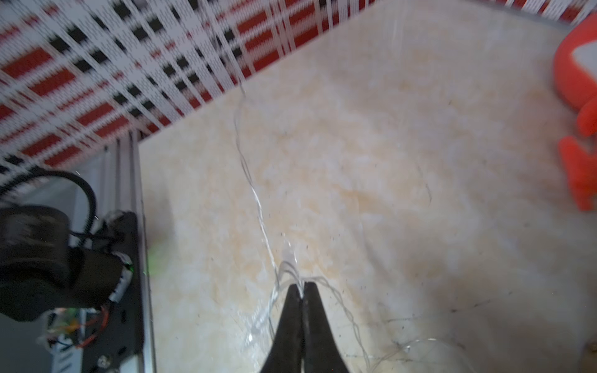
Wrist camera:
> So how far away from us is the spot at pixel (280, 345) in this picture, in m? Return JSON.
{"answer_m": 0.064}
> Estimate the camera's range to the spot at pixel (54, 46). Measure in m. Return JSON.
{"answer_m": 0.335}
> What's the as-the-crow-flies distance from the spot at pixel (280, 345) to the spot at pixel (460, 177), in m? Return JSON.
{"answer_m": 0.284}
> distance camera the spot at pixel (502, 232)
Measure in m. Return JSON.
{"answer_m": 0.220}
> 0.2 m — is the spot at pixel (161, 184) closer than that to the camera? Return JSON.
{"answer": false}
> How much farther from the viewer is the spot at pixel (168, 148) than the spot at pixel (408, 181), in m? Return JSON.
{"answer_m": 0.144}
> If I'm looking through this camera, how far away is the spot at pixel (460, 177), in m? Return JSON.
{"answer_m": 0.257}
